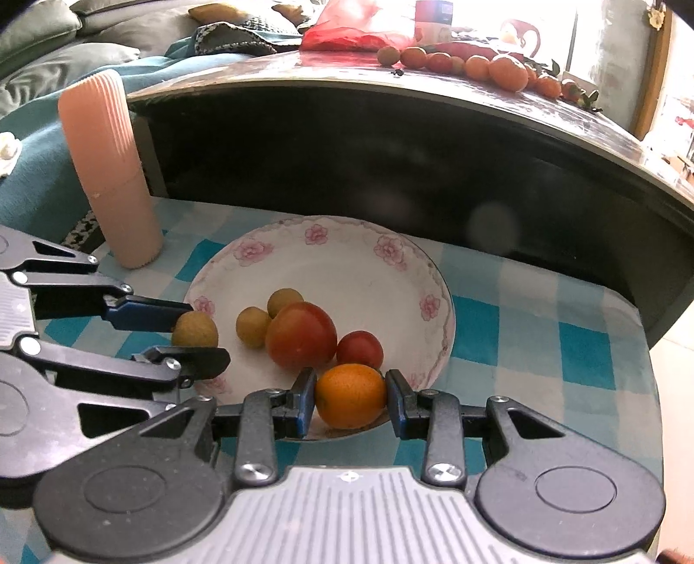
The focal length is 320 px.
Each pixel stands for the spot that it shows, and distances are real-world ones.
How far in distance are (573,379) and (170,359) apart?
0.26 meters

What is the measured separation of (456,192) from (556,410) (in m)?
0.18

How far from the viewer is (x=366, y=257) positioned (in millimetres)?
257

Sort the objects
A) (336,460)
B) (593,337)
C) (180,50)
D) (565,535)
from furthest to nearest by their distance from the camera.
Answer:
(180,50)
(593,337)
(336,460)
(565,535)

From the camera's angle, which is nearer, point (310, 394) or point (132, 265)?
point (310, 394)

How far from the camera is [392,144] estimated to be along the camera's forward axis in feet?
0.73

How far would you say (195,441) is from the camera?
2.42 inches

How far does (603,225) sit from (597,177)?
0.05m

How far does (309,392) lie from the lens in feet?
0.38

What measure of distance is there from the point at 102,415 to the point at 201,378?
0.227 feet

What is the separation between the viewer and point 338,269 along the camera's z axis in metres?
0.25

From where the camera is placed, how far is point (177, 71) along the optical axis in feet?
1.09

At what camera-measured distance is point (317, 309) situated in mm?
189

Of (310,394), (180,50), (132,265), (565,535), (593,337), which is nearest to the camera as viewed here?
(565,535)

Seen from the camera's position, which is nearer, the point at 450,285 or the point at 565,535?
the point at 565,535

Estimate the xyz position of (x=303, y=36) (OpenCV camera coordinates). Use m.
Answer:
(-0.096, -0.572, 0.519)

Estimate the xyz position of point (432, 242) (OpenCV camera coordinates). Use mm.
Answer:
(74, -53, 278)

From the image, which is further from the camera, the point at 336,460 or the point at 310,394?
the point at 336,460

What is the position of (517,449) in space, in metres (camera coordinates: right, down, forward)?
(0.036, 0.031, 0.057)

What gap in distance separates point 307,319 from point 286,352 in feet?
0.07

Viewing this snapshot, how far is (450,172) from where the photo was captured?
22.4 centimetres

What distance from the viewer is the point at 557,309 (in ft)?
0.77

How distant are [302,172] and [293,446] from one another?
21.9cm
